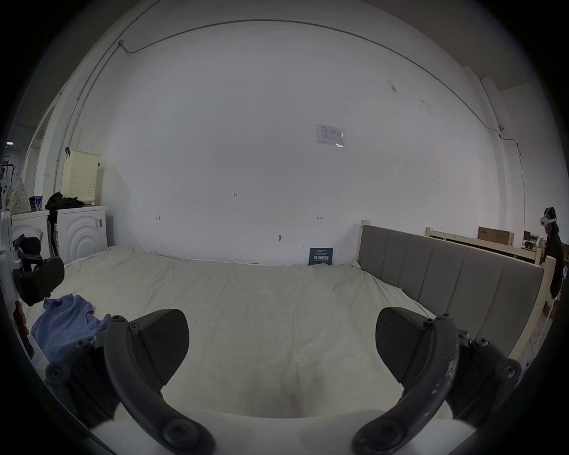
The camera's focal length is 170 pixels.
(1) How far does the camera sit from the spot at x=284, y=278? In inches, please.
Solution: Roughly 34.3 in
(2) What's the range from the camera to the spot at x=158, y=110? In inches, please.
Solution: Roughly 37.7 in
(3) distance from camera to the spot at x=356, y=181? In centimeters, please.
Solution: Roughly 117.8 cm
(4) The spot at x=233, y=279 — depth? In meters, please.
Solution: Roughly 0.805 m
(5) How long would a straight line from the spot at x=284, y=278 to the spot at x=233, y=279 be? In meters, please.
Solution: Roughly 0.269 m
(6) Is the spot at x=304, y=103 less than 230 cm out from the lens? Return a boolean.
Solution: True
